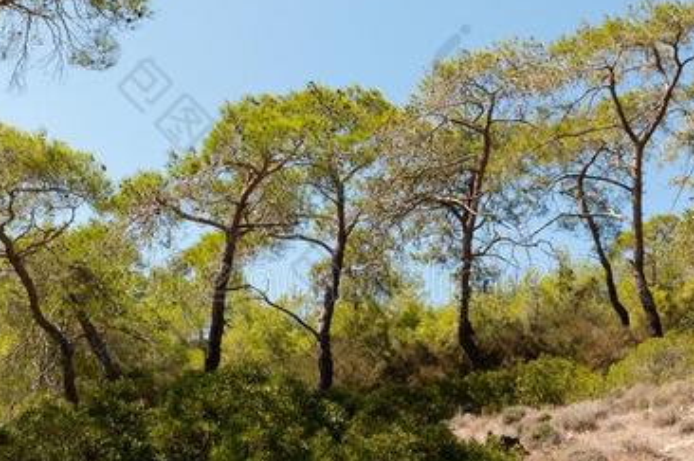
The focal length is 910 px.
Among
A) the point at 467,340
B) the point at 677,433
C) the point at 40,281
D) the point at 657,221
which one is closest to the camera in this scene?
the point at 677,433

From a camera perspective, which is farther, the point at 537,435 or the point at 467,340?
the point at 467,340

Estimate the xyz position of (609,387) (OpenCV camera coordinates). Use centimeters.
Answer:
(489, 293, 1680)

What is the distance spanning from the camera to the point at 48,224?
16.5 m

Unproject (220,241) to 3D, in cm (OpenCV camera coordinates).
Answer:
(-299, 27, 2147)

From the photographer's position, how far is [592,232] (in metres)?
23.5

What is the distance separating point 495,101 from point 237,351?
8.91 m

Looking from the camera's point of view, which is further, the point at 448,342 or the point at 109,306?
the point at 448,342

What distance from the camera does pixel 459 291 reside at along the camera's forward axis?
72.0ft

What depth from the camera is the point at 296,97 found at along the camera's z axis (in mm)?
19247

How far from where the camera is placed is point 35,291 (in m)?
16.2

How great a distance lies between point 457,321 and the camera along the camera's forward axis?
22955mm

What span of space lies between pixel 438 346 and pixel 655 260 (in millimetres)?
12760

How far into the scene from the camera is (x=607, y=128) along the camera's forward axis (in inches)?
876

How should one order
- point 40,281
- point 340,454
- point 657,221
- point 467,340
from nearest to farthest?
point 340,454 → point 40,281 → point 467,340 → point 657,221

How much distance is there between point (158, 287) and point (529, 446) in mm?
9233

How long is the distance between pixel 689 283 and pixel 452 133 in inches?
295

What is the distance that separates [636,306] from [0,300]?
15.4 m

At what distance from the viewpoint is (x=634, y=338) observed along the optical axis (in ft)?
69.6

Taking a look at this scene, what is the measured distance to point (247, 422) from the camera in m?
7.83

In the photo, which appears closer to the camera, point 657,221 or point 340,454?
point 340,454

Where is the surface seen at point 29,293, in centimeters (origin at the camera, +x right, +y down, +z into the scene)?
(-569, 112, 1611)

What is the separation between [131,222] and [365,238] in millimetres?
5715
